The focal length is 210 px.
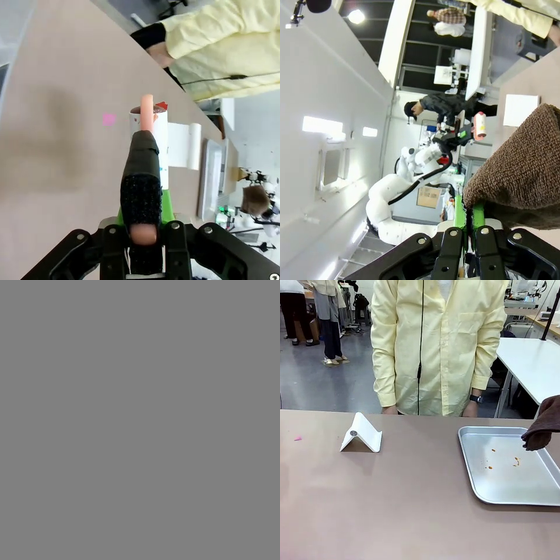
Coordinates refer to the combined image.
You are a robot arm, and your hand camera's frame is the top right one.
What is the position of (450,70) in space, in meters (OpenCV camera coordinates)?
(0.696, -1.596, 4.706)

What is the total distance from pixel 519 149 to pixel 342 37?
310.7 cm

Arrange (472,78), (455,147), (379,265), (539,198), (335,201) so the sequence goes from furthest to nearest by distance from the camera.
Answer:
(335,201) → (472,78) → (455,147) → (539,198) → (379,265)

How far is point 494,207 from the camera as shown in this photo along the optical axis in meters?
0.121

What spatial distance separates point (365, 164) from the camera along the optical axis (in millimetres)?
4301

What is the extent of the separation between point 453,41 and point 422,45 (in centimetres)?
88.2

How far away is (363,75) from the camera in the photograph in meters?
3.601

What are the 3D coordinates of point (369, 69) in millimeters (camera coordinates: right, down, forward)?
(-974, -1364, 3878)

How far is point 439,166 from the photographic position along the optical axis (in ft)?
3.662

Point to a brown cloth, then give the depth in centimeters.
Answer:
(547,169), 10.0 centimeters

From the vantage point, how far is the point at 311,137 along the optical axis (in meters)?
2.286

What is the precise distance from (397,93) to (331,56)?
3.319m

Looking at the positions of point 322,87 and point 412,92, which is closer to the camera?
point 322,87

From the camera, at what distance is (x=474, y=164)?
2413 mm

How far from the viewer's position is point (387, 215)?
0.900 m

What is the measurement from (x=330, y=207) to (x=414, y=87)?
3.999m

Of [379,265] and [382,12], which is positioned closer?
[379,265]

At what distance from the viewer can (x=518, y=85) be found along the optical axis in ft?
2.609
